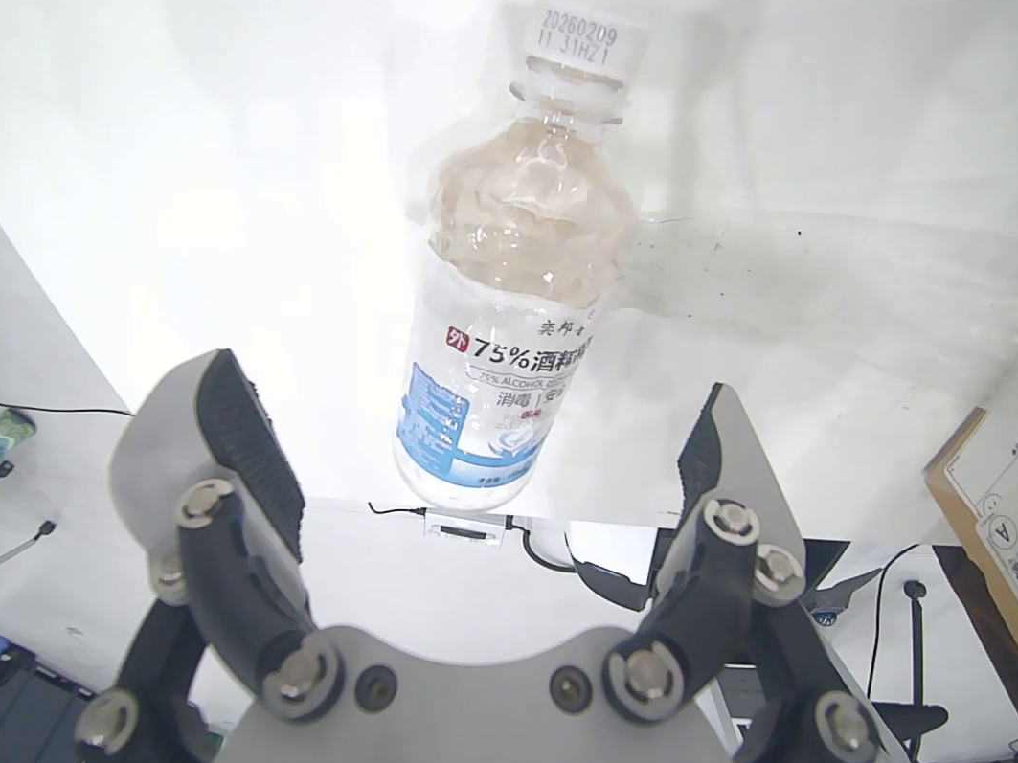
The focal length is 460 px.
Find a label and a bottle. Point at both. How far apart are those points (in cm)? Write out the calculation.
Label: at (492, 360), depth ~ 14.2 cm
Bottle: at (531, 230), depth ~ 12.6 cm
Offset across the image ~ 3.7 cm
Depth offset = 14.2 - 12.6 = 1.6 cm
Straight-line distance = sqrt(offset across the image**2 + depth offset**2) = sqrt(3.7**2 + 1.6**2) = 4.0 cm
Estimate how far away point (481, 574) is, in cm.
165.4
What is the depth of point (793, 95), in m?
0.136
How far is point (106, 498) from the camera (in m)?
1.663
